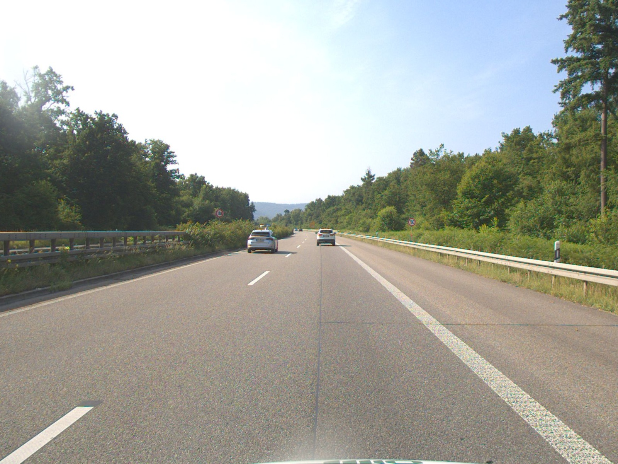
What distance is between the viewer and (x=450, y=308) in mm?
12441

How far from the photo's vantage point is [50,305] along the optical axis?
41.5 feet

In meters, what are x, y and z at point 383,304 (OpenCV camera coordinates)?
(1.55, 1.44, 12.90)

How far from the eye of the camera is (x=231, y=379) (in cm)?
649

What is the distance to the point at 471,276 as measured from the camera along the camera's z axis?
21.3 meters

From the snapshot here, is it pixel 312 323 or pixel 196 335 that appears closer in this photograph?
pixel 196 335

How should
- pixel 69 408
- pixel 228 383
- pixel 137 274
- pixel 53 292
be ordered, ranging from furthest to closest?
pixel 137 274, pixel 53 292, pixel 228 383, pixel 69 408

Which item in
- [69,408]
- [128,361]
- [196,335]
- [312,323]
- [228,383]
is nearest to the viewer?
[69,408]

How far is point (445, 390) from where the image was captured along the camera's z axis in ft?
19.8

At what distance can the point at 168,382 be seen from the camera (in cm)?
643

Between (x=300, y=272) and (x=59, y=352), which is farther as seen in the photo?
(x=300, y=272)

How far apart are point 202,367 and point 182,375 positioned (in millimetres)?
418

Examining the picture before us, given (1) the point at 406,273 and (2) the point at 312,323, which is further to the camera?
(1) the point at 406,273

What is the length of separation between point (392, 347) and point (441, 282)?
10.7 meters

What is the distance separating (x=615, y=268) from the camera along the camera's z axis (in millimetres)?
15166

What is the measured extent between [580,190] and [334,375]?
6094 cm

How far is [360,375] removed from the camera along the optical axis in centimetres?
665

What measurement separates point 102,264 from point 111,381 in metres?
14.2

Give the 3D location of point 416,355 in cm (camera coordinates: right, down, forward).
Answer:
(134, 147, 774)

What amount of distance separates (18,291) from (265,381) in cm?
959

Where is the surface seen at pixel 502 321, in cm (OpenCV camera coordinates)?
(336, 147, 1068)

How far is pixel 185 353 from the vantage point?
25.7 feet

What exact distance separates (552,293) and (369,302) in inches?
208
